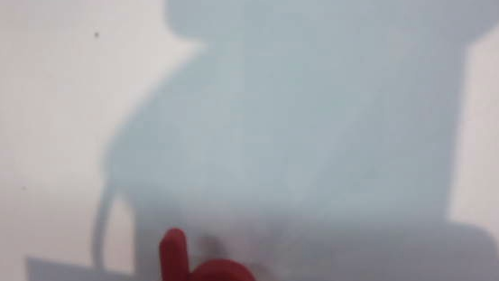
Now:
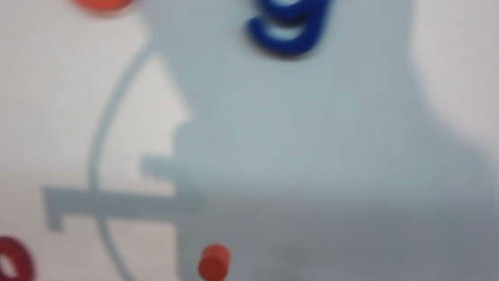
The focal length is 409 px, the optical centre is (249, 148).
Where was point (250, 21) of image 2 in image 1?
out of view
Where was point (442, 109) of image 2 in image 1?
out of view
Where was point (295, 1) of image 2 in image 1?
out of view
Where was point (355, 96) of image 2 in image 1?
out of view
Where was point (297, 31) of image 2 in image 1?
out of view
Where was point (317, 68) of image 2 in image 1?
out of view
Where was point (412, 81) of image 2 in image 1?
out of view
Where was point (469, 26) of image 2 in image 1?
out of view
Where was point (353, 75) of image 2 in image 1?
out of view
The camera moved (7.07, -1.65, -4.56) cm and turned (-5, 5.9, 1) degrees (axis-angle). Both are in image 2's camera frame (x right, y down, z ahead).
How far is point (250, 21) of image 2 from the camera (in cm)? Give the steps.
Same point in image 1: out of view, so can't triangulate
Depth by eye ≈ 11.8 cm
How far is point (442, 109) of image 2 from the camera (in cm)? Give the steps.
Same point in image 1: out of view, so can't triangulate
Depth by eye ≈ 12.1 cm
